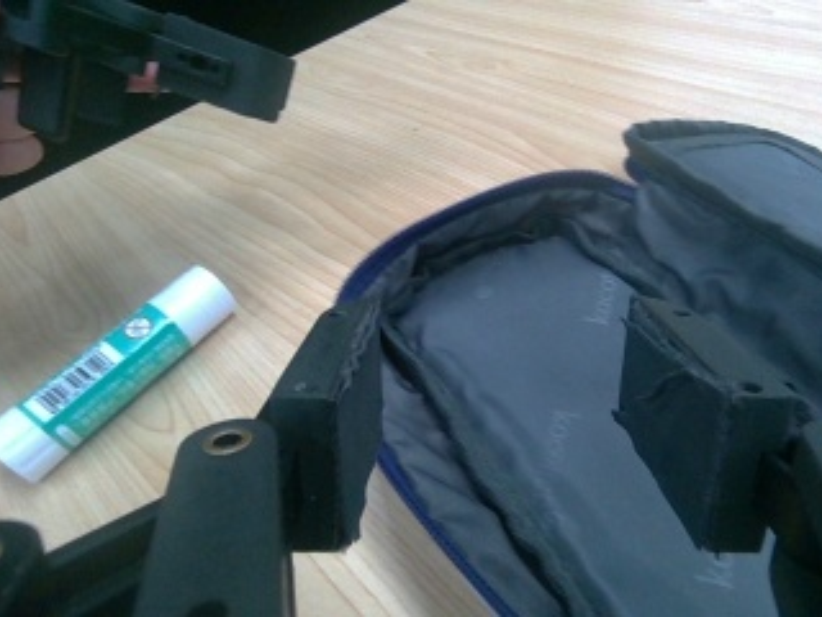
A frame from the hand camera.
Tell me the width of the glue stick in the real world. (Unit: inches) 0.9 in.
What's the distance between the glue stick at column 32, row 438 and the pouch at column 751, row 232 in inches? 10.1 in.
